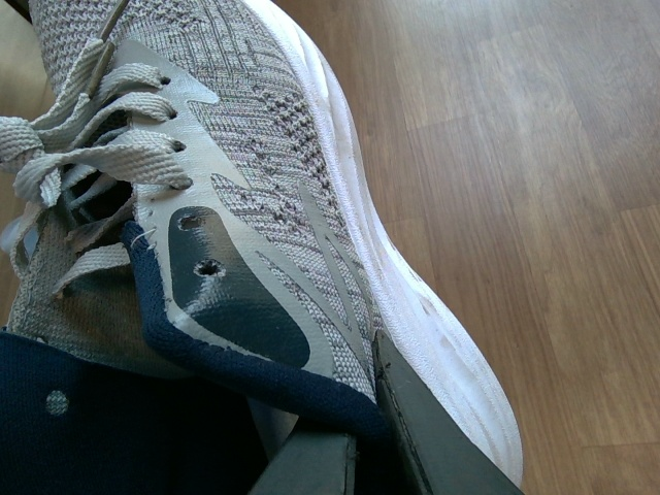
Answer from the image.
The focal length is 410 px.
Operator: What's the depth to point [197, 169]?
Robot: I'd say 9.0 cm.
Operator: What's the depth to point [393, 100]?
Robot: I'd say 63.6 cm.
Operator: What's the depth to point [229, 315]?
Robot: I'd say 6.6 cm.
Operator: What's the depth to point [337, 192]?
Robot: I'd say 13.5 cm.
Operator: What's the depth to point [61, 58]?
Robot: I'd say 13.3 cm.
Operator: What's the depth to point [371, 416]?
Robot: I'd say 6.8 cm.
